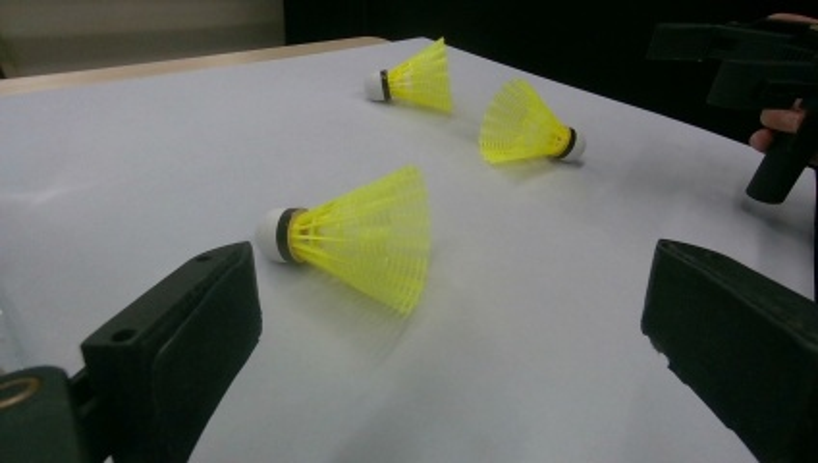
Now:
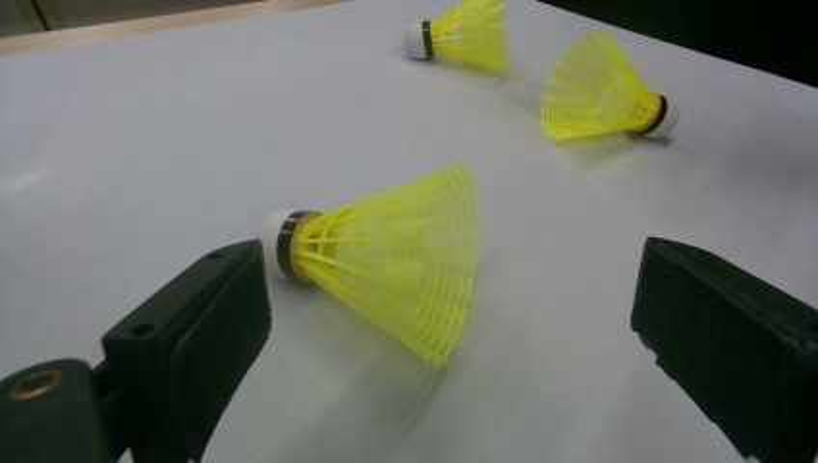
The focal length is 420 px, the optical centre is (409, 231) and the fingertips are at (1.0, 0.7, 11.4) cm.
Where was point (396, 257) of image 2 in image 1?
[367, 241]
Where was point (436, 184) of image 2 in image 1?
[396, 183]
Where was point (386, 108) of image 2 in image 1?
[353, 140]
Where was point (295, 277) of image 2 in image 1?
[291, 258]
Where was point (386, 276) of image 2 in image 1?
[361, 256]
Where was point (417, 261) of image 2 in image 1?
[384, 245]
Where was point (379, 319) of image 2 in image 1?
[356, 288]
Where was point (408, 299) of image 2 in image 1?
[377, 274]
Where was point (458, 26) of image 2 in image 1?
[410, 74]
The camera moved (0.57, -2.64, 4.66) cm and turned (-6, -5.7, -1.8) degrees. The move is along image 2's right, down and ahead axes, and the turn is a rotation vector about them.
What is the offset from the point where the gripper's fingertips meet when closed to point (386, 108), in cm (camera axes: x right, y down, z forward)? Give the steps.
In image 1: (353, 140)
Lens distortion: small, but the point shifts too little to triangulate reliably
Depth ≈ 27.7 cm
Right of the camera = (x - centre x) · depth / focal length = (386 - 409) · 27.7 / 420 = -1.5 cm
Down from the camera = (y - centre y) · depth / focal length = (108 - 231) · 27.7 / 420 = -8.1 cm
From the fingertips = (right, down, depth) - fingertips = (-1.5, -8.1, 27.7) - (1.0, 0.7, 11.4) = (-2.5, -8.8, 16.3) cm
Between the fingers? no
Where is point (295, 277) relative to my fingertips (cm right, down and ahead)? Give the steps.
In image 1: (291, 258)
Lens distortion: small
With the camera's turn undone = (291, 258) rotated by (6, 5.7, 1.8) degrees = (335, 211)
Parallax in y = 211 - 277 = -66 px
Pixels from centre = 211 - 231 = -20 px
Depth = (focal length · move down - pixels from centre · move ahead) / parallax = (420 · (-2.64) - (-20) · 4.66) / (-66) = (-1108.8 - (-93.2)) / (-66) = -1015.6 / (-66) = 15.4 cm
Right of the camera = (x - centre x) · depth / focal length = (295 - 409) · 15.4 / 420 = -4.2 cm
Down from the camera = (y - centre y) · depth / focal length = (277 - 231) · 15.4 / 420 = 1.7 cm
From the fingertips = (right, down, depth) - fingertips = (-4.2, 1.7, 15.4) - (1.0, 0.7, 11.4) = (-5.2, 1.0, 4.0) cm
Between the fingers? no
